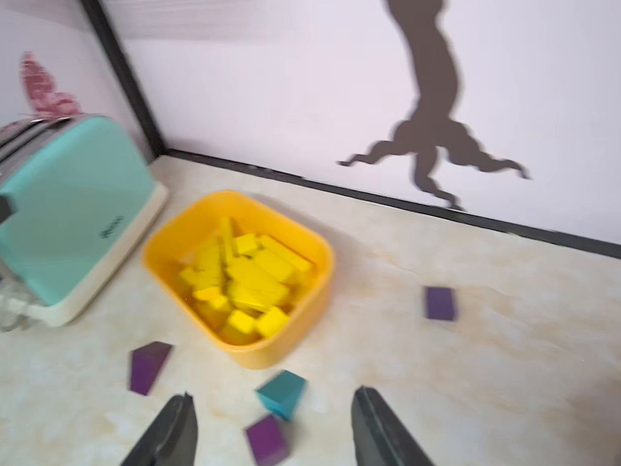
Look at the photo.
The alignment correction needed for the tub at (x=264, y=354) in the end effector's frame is 1.0 cm left and 17.0 cm down.
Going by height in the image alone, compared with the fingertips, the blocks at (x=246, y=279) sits higher.
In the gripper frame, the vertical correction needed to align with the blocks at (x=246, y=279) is 16.5 cm down.
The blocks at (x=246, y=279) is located 33.4 cm from the end effector's fingertips.
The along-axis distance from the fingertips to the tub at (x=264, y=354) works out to 17.8 cm.
